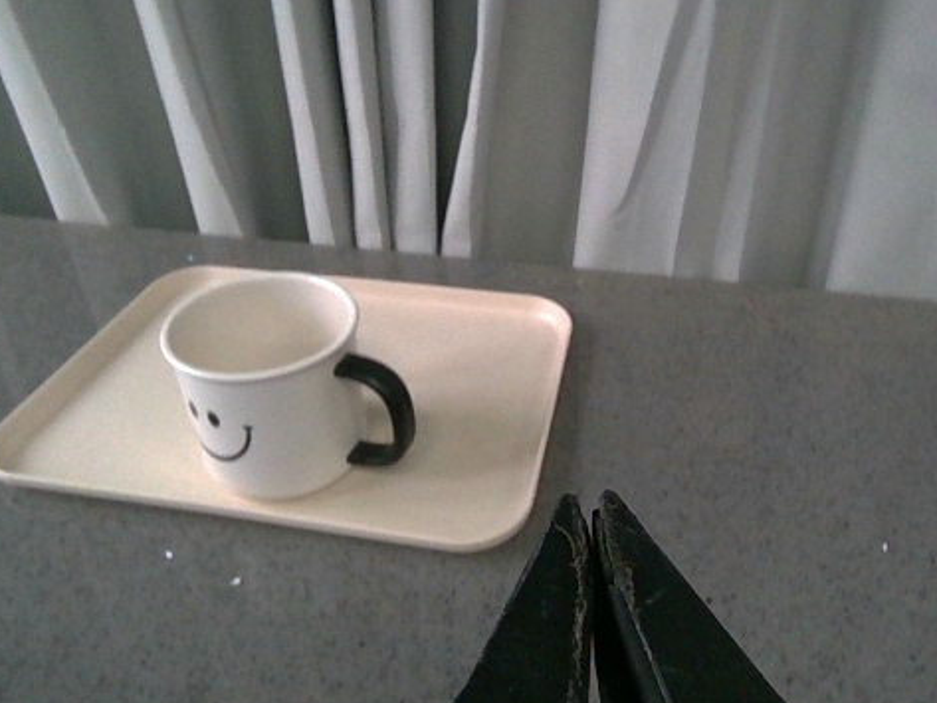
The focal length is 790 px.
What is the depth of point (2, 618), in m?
0.347
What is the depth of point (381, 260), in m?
0.627
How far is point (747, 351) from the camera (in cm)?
52.6
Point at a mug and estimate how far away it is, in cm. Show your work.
Position in the image: (258, 349)
Endpoints: (249, 278), (328, 484)
Apparent size = √((328 − 249)² + (484 − 278)²) = 221 px
Actual size ≈ 11.9 cm
Depth = focal length × actual size / apparent size = 790 × 11.9 / 221 = 42.5 cm
